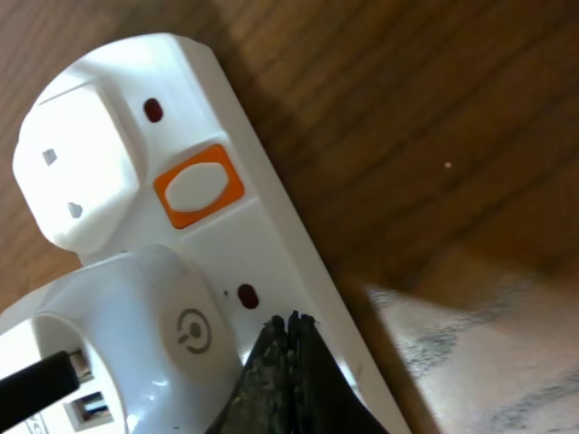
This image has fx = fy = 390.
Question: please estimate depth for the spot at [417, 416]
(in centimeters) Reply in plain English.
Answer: Looking through the camera, the spot at [417, 416] is about 11.5 cm away.

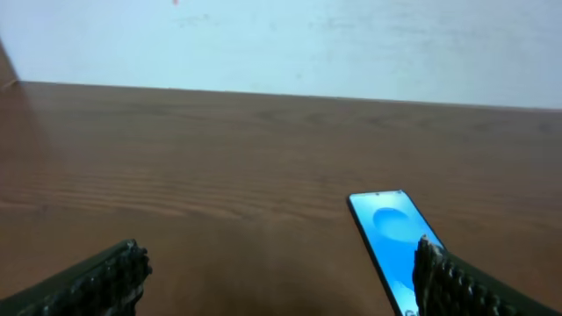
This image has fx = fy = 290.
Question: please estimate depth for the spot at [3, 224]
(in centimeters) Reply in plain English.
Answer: Looking through the camera, the spot at [3, 224] is about 28.6 cm away.

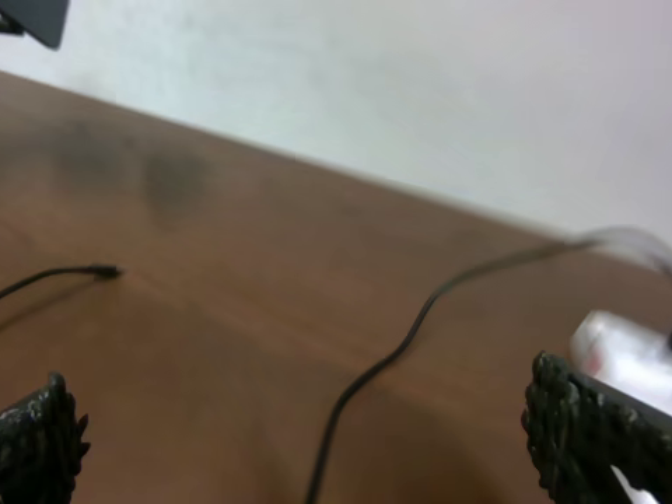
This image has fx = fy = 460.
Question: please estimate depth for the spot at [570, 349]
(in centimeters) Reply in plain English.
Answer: Looking through the camera, the spot at [570, 349] is about 40.7 cm away.

